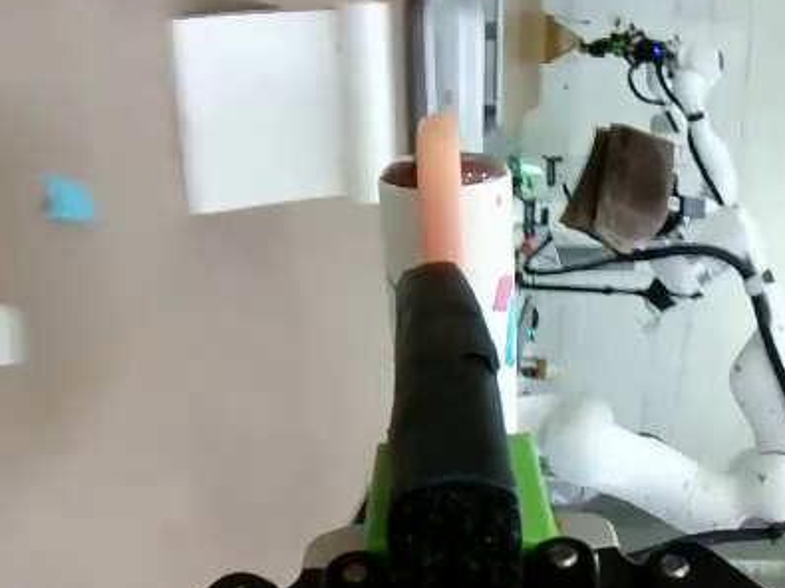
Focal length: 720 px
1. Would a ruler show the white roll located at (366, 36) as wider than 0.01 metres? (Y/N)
Y
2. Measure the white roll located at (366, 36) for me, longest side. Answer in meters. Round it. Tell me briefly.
Around 0.11 metres, longest side.
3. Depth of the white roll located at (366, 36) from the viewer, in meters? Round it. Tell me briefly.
0.35 metres, roughly.
